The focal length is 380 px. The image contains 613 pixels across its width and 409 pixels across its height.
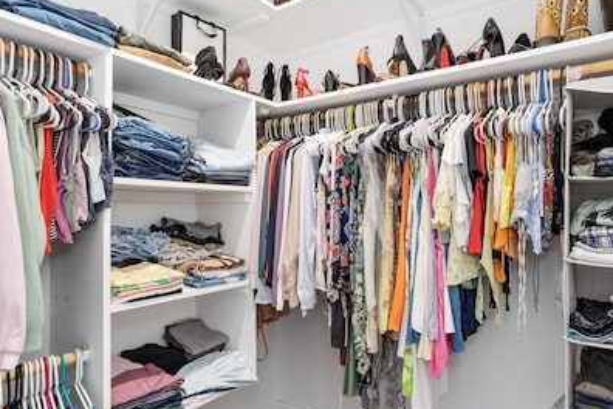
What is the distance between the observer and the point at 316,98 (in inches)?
67.7

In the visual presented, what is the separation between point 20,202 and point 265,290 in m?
0.90

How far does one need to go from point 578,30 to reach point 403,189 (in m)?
0.77

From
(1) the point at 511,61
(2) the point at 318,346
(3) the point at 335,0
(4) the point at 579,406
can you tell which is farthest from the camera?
(2) the point at 318,346

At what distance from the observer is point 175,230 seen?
185 centimetres

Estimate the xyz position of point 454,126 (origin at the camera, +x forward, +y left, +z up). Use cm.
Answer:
(126, -52, 27)

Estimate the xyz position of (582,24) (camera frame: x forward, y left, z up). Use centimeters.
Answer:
(114, -92, 60)

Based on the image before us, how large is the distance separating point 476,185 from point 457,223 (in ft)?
0.50

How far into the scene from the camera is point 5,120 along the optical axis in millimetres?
1175

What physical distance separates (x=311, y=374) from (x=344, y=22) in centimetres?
190

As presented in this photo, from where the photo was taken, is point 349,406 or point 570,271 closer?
point 570,271

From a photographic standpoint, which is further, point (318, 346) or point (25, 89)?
point (318, 346)

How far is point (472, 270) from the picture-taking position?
1230 mm

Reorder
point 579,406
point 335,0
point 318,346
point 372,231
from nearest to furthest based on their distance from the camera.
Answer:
point 579,406, point 372,231, point 335,0, point 318,346

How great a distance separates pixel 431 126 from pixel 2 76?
1.30 metres

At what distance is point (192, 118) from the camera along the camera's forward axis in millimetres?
2012

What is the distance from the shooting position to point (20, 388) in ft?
4.04

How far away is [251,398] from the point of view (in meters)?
2.20

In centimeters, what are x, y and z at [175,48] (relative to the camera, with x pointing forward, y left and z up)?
(185, 56, 70)

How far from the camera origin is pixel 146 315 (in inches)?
71.6

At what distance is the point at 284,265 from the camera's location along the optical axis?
1.63 meters

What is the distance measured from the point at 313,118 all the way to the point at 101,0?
97 cm

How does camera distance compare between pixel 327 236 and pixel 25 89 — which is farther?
pixel 327 236
